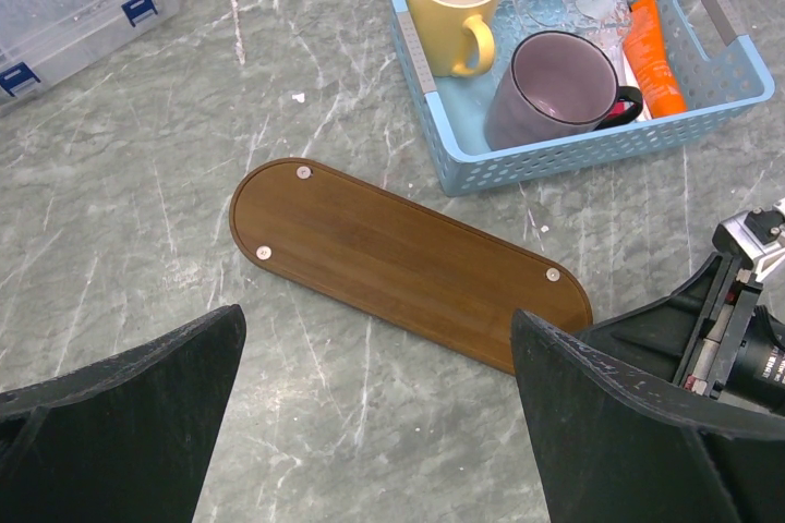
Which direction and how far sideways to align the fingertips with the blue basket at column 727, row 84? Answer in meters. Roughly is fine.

0.31 meters to the right

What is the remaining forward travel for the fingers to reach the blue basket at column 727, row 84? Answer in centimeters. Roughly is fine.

32 centimeters

